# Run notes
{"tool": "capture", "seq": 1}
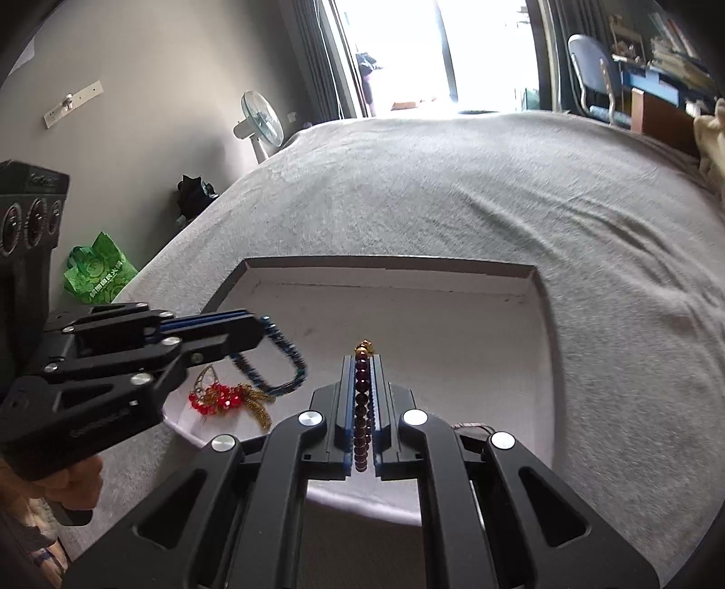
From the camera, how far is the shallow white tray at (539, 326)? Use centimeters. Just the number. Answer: 17.8
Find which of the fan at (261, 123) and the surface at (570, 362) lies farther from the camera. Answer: fan at (261, 123)
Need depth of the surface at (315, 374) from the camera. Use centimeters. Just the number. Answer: 21.5
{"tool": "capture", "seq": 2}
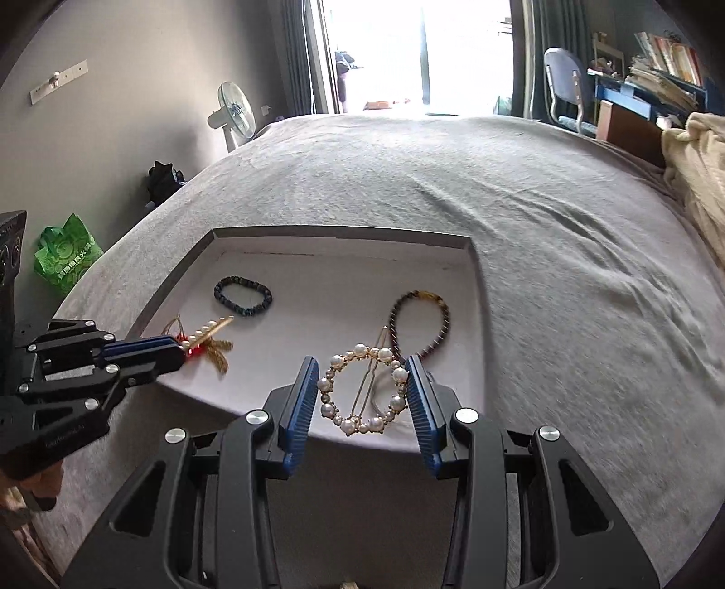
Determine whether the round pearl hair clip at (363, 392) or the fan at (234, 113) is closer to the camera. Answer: round pearl hair clip
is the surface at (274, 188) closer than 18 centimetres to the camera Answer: no
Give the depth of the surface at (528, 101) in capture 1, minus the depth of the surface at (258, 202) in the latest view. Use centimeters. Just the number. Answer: 108.5
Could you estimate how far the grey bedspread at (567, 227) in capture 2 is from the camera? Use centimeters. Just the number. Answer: 29.8
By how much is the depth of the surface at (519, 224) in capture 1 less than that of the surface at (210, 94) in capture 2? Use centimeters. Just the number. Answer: 100.8
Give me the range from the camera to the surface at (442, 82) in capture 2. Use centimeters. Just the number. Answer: 182.3
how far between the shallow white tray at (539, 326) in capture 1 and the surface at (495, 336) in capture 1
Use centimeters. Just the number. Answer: 3.8
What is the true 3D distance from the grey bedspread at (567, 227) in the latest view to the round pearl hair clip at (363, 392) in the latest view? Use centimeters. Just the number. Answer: 34.7
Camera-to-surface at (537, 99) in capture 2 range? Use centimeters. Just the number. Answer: 132.2
